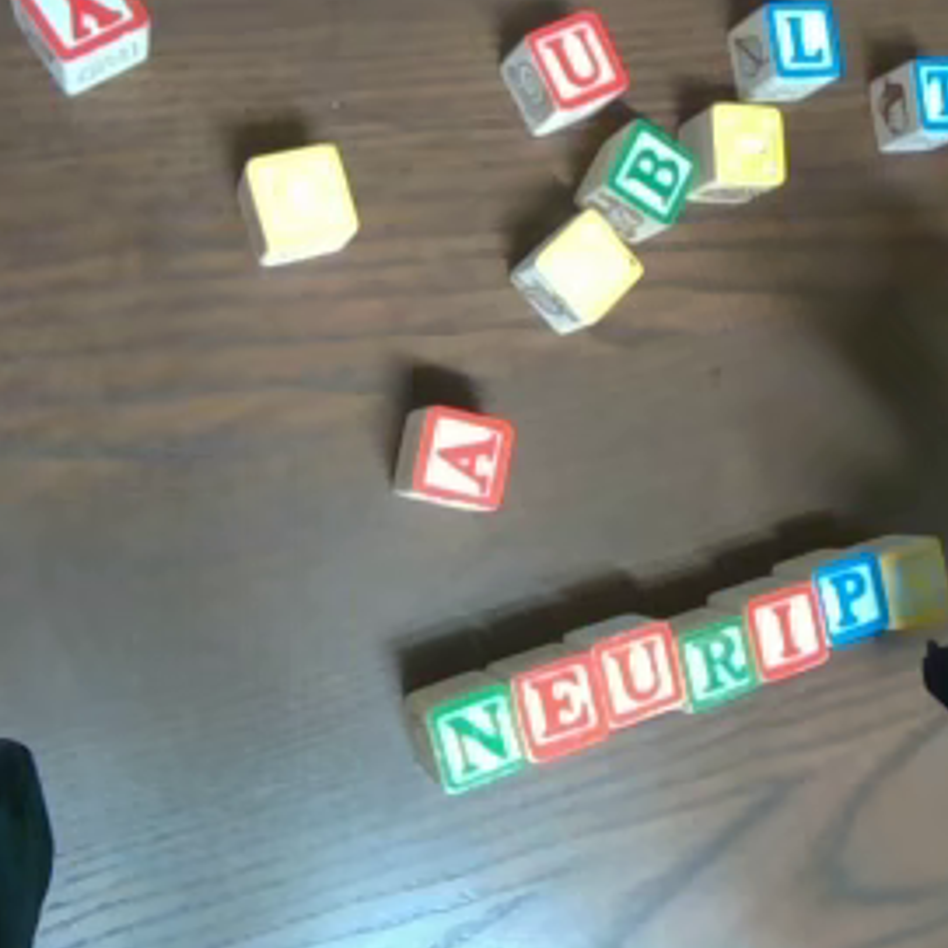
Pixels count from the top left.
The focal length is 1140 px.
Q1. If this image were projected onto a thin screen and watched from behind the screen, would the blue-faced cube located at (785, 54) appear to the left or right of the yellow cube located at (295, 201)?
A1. Left.

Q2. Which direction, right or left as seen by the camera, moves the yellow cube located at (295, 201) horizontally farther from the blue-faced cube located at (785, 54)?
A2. Left.

